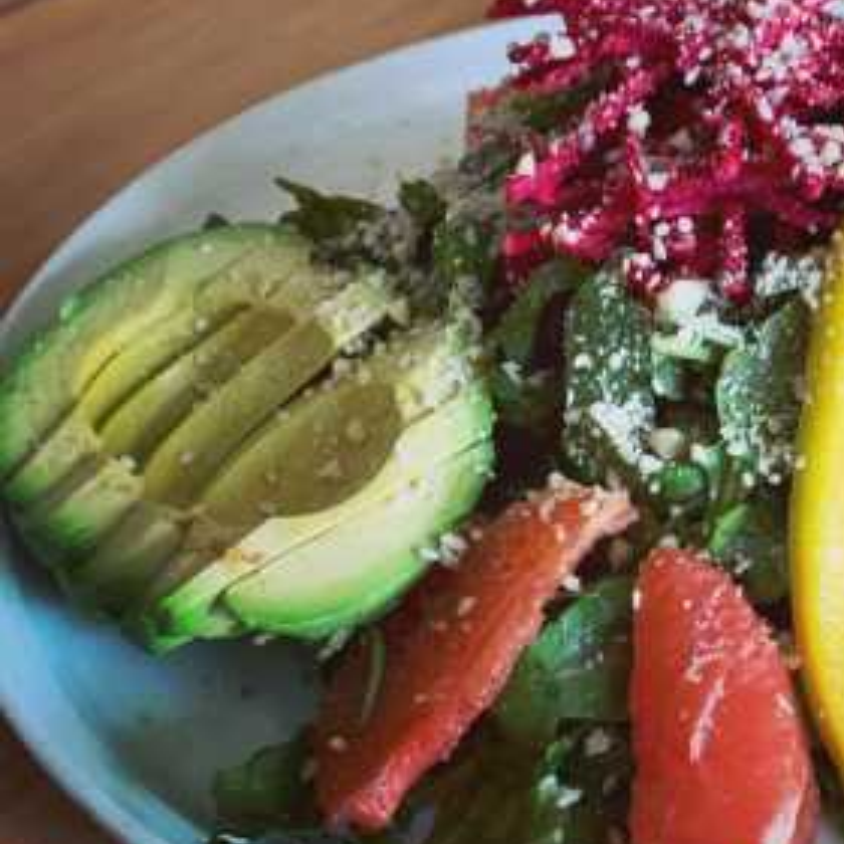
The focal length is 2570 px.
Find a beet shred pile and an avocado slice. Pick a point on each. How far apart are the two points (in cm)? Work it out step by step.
Beet shred pile: at (740, 122), depth ≈ 44.7 cm
Avocado slice: at (333, 489), depth ≈ 41.7 cm
Offset across the image ≈ 9.2 cm
Depth offset = 44.7 - 41.7 = 3.0 cm
Straight-line distance = sqrt(offset across the image^2 + depth offset^2) = sqrt(9.2^2 + 3.0^2) = 9.7 cm
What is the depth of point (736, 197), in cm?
44.5
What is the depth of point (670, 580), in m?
0.407
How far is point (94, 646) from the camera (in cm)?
42.6
